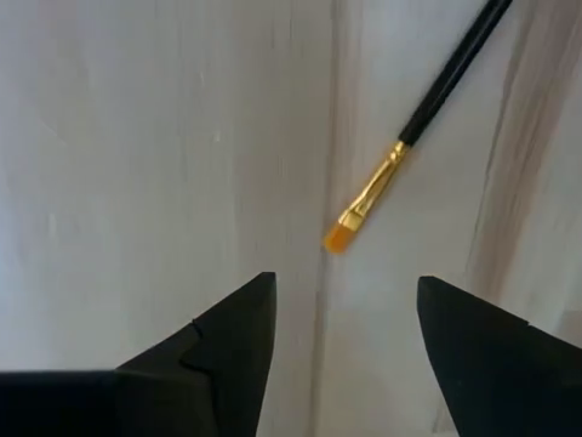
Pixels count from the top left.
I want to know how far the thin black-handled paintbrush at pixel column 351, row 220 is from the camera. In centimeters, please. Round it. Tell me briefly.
Maybe 14cm.
